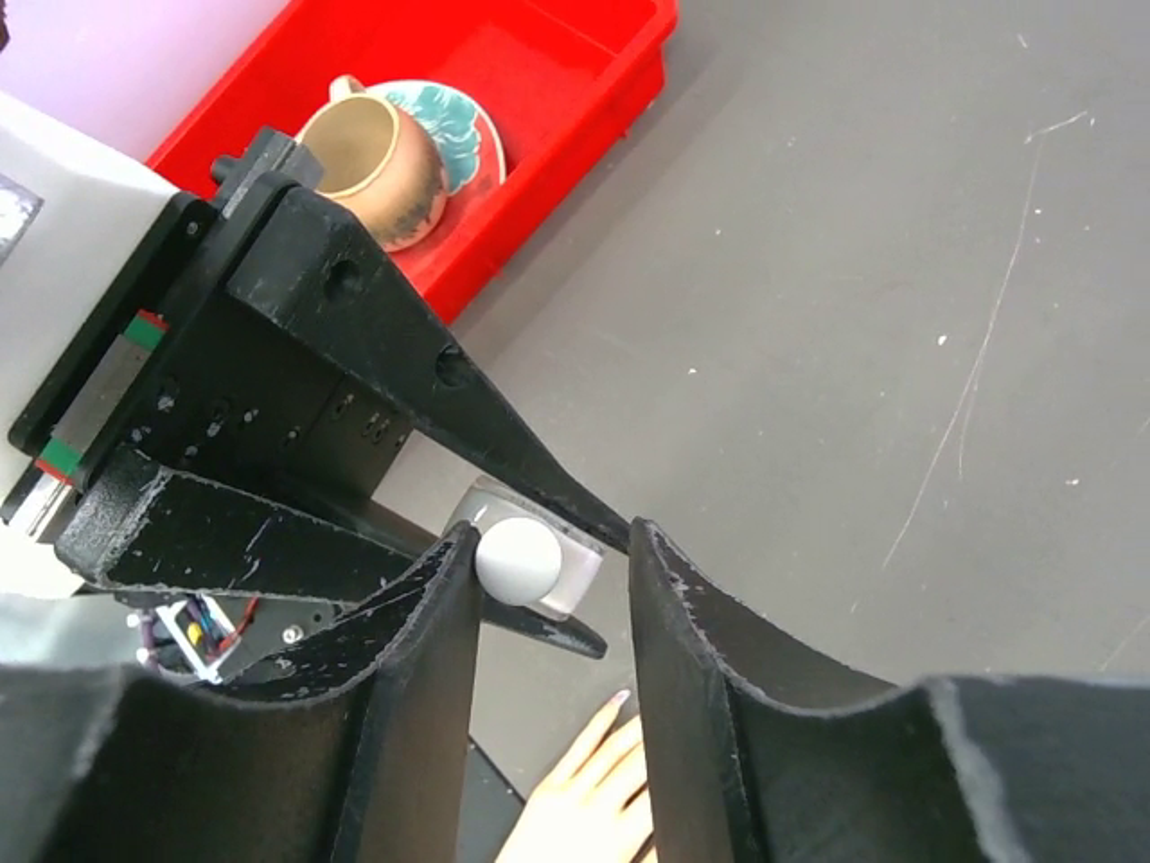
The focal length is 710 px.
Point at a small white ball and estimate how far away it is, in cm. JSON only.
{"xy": [521, 552], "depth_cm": 12.8}
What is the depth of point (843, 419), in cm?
45.6
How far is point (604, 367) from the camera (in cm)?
50.7
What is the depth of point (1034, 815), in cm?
3.0
